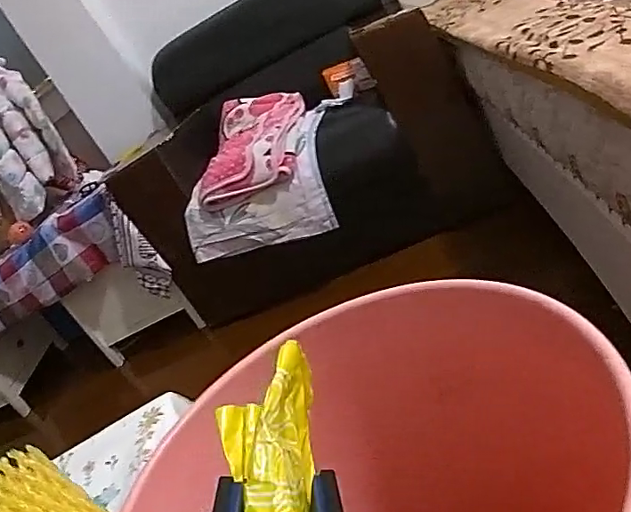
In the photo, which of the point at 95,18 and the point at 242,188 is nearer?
the point at 242,188

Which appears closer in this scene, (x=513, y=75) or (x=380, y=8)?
(x=513, y=75)

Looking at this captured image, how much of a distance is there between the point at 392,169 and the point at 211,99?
0.769 m

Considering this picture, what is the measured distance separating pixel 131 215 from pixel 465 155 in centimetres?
86.7

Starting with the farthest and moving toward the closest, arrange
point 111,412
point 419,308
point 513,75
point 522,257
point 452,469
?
1. point 111,412
2. point 522,257
3. point 513,75
4. point 452,469
5. point 419,308

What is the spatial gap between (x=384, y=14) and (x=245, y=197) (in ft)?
2.689

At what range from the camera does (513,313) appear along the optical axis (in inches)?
9.02

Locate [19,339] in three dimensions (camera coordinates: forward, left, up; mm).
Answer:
(1970, 1194, -302)

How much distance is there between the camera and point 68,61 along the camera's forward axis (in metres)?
1.824

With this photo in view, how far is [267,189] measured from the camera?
1.299 metres

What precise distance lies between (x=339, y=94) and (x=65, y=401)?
54.23 inches

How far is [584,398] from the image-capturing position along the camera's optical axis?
192 millimetres

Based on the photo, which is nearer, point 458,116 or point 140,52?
point 458,116

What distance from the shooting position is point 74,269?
151.0 centimetres

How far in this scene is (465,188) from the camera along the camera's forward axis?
1.309 m

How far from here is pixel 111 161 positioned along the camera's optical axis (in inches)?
78.89

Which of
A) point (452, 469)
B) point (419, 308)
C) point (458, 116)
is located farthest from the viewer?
point (458, 116)

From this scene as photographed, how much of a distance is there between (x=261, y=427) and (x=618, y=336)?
86.6cm

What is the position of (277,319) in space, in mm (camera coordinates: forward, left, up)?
(1455, 102, -169)

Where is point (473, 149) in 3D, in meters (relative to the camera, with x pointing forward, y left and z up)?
(1.271, -0.379, 0.263)

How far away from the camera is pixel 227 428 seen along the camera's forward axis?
0.126 meters

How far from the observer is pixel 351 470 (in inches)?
11.96

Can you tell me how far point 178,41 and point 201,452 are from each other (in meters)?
1.806
